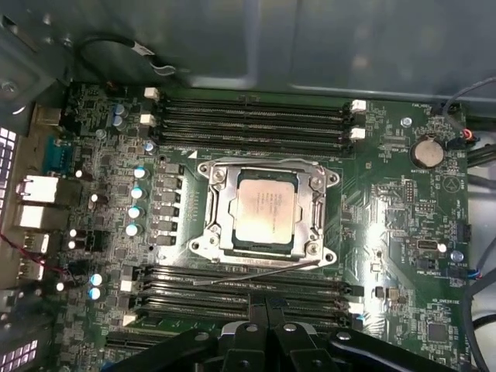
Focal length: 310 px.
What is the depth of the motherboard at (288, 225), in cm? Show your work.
Actual size ≈ 28.7 cm
Edge pixels: (68, 227), (468, 225)
Size in pixels = √((468 - 68)² + (227 - 225)²) = 400 px
Depth = focal length × actual size / size in pixels = 310 × 28.7 / 400 = 22.2 cm
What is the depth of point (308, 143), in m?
0.227
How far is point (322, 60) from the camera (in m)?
0.193
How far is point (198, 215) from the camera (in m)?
0.224
